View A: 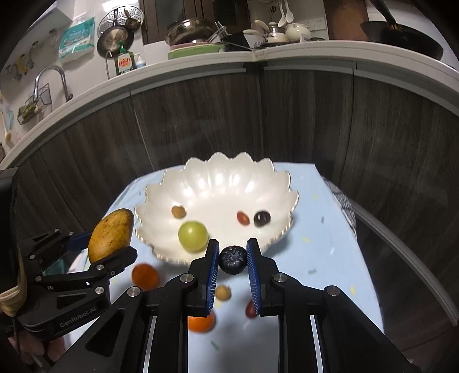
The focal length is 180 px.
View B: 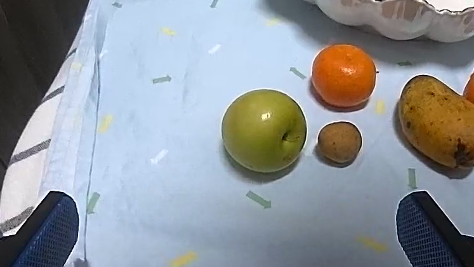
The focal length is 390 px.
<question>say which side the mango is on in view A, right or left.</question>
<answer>left</answer>
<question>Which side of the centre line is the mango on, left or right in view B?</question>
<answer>right</answer>
